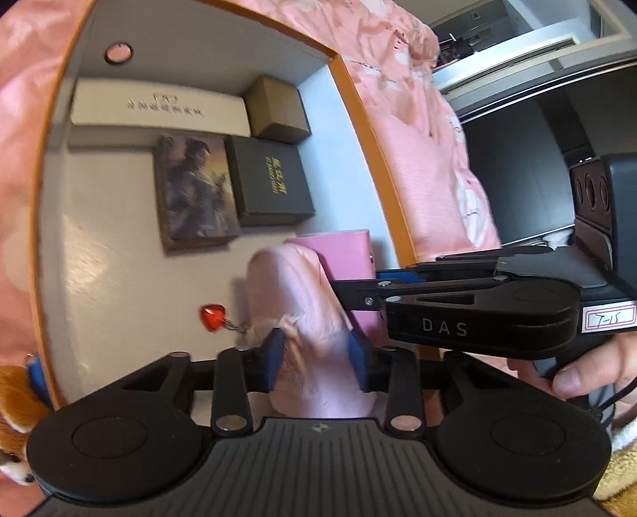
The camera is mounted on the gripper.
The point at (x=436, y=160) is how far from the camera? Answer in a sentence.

I'd say 318 mm.

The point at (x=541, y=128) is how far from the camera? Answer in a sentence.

I'd say 1364 mm.

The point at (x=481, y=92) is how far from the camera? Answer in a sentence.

I'd say 1584 mm.

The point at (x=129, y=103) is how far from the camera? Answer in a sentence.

I'd say 164 mm.

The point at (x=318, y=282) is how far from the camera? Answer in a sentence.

I'd say 159 mm.

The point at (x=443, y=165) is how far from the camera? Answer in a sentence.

I'd say 326 mm.

